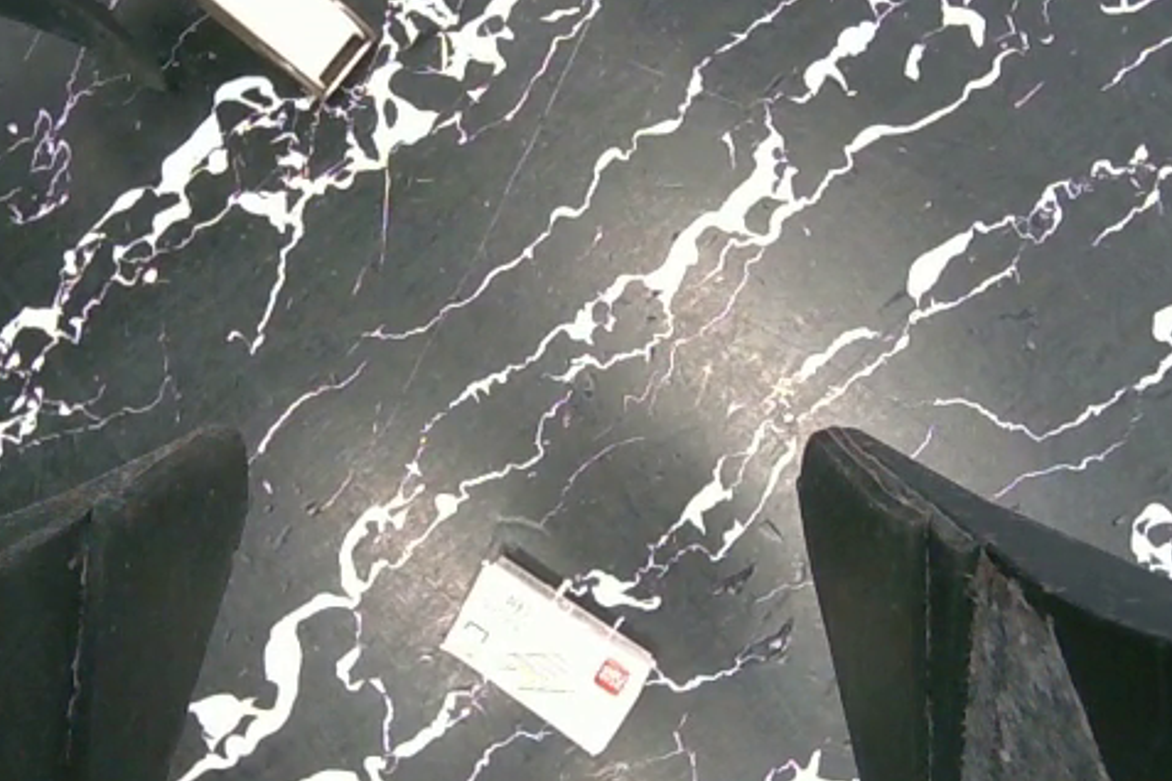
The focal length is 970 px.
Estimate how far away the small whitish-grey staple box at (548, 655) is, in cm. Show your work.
Actual span ≈ 5.5 cm
Endpoints: (468, 602), (629, 709)
Span in pixels = √((629 - 468)² + (709 - 602)²) = 193 px
Depth = focal length × actual span / span in pixels = 970 × 5.5 / 193 = 27.6 cm
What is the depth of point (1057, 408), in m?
0.287
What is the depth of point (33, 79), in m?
0.324
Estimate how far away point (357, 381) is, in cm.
30.6
